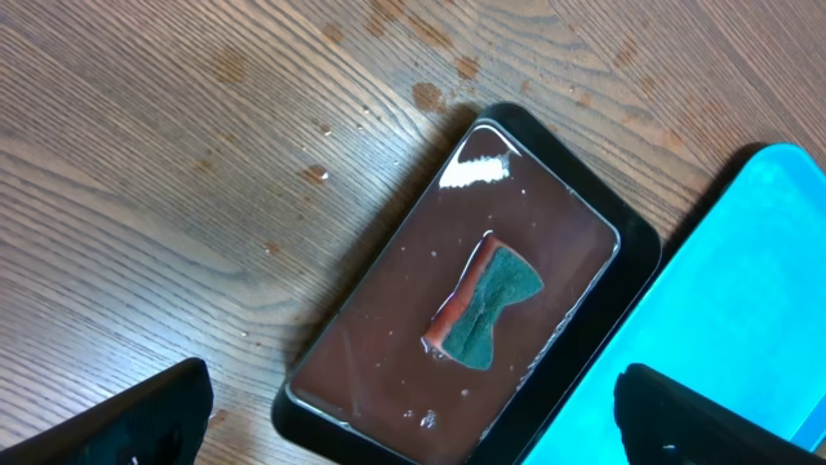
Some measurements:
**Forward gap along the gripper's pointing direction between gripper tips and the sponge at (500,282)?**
19.0 centimetres along the approach axis.

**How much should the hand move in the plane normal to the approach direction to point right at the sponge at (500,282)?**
The alignment correction needed for the sponge at (500,282) in the gripper's own frame is 6.3 centimetres to the right and 9.5 centimetres down.

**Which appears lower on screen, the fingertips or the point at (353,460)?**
In the photo, the point at (353,460) appears lower than the fingertips.

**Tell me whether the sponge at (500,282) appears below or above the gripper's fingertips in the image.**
The sponge at (500,282) appears above the gripper's fingertips in the image.

